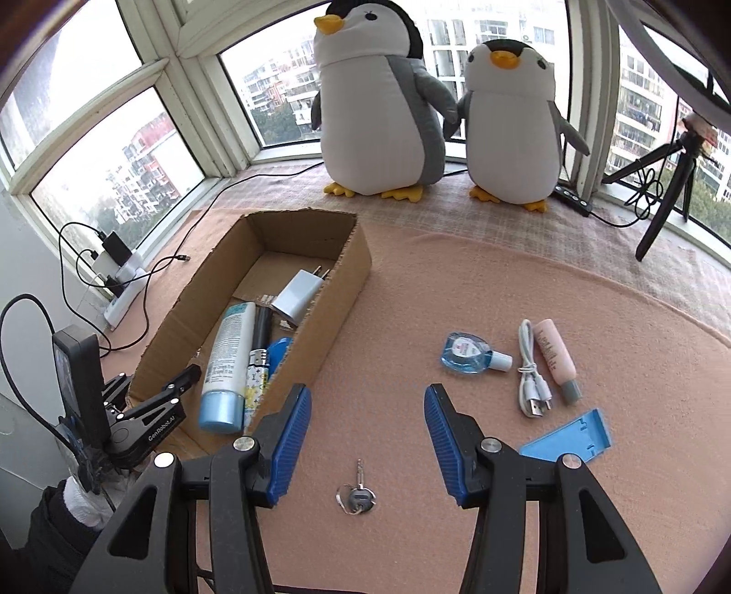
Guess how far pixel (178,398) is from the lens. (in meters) roughly 0.21 meters
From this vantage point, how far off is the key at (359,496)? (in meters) roughly 0.18 meters
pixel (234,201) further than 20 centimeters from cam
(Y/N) Y
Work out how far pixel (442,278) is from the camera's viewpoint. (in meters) roughly 0.27 meters
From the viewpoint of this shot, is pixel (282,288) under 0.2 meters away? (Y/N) N
